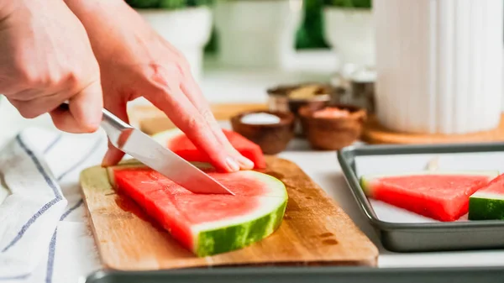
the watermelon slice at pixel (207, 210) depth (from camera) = 906 millimetres
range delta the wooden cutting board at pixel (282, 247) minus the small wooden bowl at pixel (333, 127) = -288 millimetres
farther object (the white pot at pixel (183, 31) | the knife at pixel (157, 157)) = The white pot
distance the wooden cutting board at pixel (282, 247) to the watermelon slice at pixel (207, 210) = 75 millimetres
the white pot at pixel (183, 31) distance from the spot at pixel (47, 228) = 555 millimetres
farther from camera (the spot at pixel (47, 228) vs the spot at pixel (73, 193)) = The spot at pixel (73, 193)
